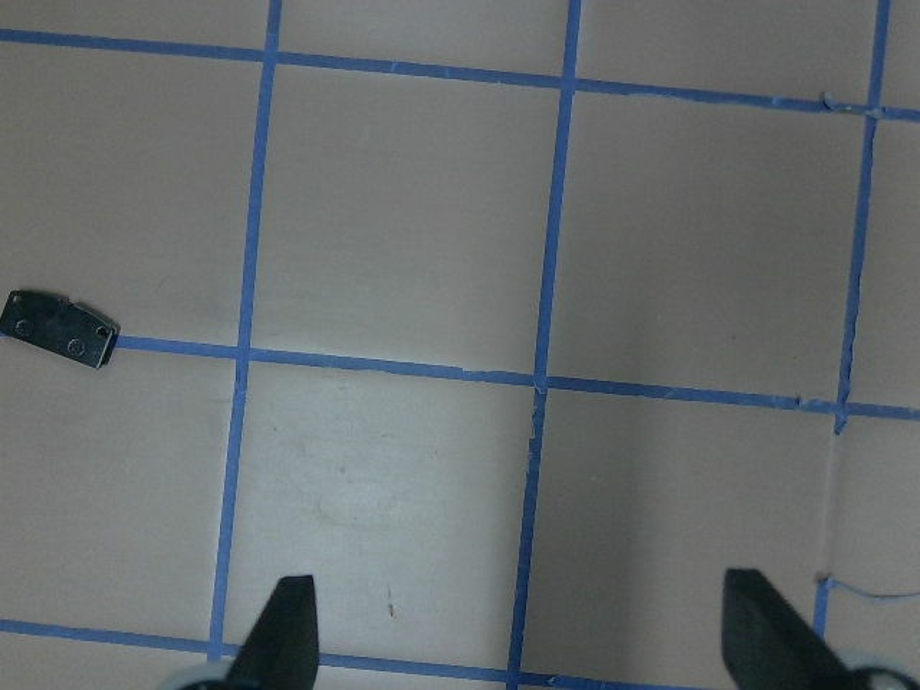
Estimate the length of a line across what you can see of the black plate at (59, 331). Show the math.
Actual size ≈ 4.3 cm
Opposite edges: (50, 351), (68, 300)
Size in pixels = √((68 - 50)² + (351 - 300)²) = 54 px
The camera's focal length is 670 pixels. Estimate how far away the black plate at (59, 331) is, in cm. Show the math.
Distance = focal length × actual size / size in pixels = 670 × 4.3 / 54 = 53.4 cm
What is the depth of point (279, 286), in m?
0.535
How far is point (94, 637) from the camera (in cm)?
53.6
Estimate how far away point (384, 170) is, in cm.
53.5
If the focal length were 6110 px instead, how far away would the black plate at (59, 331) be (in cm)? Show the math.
Distance = focal length × actual size / size in pixels = 6110 × 4.3 / 54 = 486.5 cm
